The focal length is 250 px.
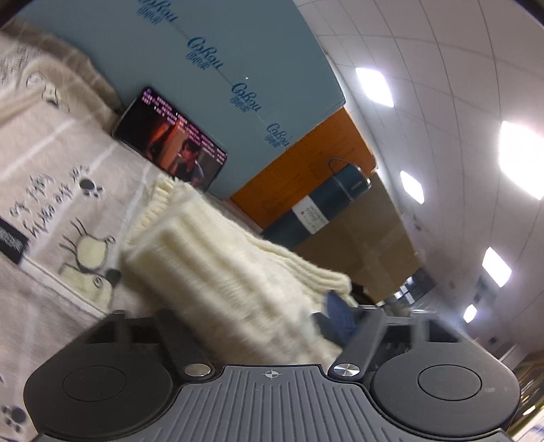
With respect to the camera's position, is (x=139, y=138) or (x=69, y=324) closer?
(x=69, y=324)

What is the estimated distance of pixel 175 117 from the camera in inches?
10.67

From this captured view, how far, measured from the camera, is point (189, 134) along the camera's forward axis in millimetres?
295

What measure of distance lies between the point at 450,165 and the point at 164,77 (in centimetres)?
354.0

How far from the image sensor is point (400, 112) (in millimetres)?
2896

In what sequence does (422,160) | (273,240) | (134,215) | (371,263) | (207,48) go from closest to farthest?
(134,215) < (207,48) < (273,240) < (371,263) < (422,160)

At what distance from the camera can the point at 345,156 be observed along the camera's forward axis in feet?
1.561

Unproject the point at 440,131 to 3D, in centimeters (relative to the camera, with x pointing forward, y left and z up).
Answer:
(238.6, -200.6, 123.3)

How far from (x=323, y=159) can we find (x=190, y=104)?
28.3 cm

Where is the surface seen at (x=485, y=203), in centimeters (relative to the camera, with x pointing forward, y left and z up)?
(237.8, -268.7, 38.4)

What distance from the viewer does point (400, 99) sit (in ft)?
8.775

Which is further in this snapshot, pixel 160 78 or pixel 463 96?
pixel 463 96

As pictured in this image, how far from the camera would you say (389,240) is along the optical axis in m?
0.630

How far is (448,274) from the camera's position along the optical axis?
498.1cm

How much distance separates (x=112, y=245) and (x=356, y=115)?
468.9 centimetres

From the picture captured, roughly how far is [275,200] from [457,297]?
6.668m

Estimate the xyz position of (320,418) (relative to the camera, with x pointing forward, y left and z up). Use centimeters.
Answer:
(4.2, -1.0, -3.8)

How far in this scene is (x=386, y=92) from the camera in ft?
9.295

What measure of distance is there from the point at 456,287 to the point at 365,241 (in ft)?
20.481

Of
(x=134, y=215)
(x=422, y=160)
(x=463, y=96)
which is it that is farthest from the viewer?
(x=422, y=160)

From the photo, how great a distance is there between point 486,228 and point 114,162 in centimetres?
396.9

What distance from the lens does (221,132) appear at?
1.068 feet
